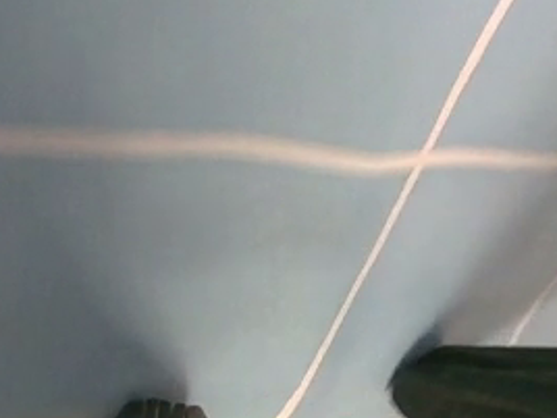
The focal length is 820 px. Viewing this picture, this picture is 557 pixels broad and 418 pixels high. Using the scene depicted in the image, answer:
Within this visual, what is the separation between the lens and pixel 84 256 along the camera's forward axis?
0.384ft

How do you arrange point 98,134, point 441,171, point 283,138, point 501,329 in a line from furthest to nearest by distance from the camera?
point 501,329 → point 441,171 → point 283,138 → point 98,134

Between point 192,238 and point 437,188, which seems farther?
point 437,188

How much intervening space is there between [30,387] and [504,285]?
12.1 centimetres

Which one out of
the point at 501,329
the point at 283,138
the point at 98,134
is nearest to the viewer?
the point at 98,134

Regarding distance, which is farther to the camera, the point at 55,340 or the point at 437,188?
the point at 437,188

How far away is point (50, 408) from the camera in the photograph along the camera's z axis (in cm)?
13.1

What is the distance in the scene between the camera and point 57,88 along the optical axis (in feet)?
0.326

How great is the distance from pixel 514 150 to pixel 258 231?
0.060 m

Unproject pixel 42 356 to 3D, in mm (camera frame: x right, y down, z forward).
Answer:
(-37, 23, 123)

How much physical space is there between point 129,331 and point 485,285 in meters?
0.097

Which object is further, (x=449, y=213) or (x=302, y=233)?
(x=449, y=213)

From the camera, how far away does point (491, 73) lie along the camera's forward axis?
5.88 inches

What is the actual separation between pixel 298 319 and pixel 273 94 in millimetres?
54

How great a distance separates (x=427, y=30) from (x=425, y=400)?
92mm

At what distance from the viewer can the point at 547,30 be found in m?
0.151

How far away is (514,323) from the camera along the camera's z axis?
8.72 inches

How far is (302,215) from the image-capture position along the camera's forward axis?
0.142m

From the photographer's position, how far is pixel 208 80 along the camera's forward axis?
0.371 feet

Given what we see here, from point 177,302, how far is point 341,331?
1.93 inches

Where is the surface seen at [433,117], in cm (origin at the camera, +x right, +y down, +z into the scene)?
(2.6, -1.5, 14.7)

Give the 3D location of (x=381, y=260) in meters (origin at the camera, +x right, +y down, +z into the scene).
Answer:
(0.020, 0.010, 0.165)

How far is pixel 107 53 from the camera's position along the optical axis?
101 mm
